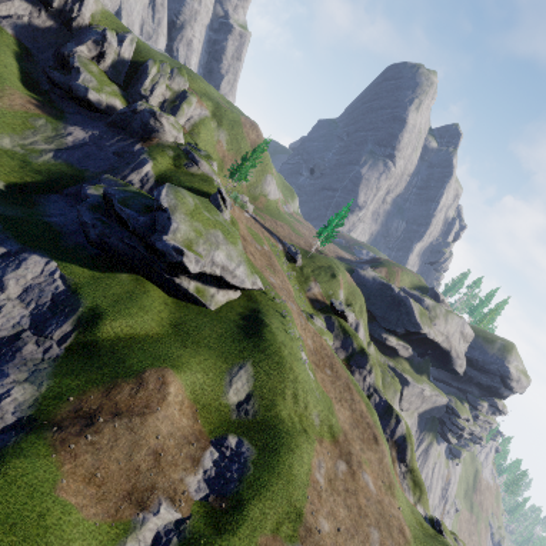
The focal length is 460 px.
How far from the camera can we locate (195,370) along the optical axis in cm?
3181

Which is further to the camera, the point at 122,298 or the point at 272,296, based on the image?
the point at 272,296

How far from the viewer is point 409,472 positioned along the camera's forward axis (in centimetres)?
4902

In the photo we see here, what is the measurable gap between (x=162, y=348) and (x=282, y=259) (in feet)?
106

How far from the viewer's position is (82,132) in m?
55.0

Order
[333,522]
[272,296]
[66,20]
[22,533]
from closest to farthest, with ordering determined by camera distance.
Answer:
1. [22,533]
2. [333,522]
3. [272,296]
4. [66,20]

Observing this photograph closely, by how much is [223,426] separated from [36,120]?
42670 mm

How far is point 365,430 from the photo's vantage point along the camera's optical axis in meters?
40.2

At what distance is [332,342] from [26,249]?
3295 cm

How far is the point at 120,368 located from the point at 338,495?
1697cm

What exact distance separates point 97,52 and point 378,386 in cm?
5589

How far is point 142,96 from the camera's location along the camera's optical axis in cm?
6264

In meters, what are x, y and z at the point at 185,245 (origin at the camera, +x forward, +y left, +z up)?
(35.62, 6.77, 2.03)

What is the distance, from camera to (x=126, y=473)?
78.1 feet

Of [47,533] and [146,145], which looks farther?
[146,145]

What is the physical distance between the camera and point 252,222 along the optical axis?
6218 centimetres

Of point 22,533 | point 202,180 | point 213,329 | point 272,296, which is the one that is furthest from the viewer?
point 202,180

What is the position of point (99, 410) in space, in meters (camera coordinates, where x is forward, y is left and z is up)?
(26.12, 10.04, -8.05)

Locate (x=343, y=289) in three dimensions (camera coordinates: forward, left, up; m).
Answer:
(68.13, -10.58, -2.65)

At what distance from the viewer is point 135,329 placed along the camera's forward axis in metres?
32.5

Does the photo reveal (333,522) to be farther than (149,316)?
No

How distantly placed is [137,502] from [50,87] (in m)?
55.5

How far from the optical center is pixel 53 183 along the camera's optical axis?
46908mm
